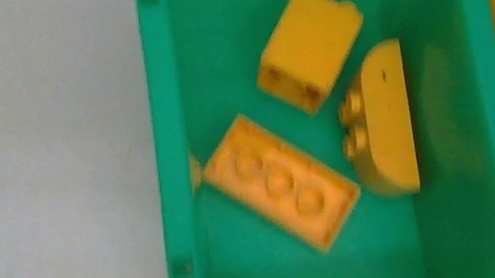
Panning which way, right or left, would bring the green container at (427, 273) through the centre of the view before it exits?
right
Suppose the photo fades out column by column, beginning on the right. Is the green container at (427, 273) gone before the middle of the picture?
yes
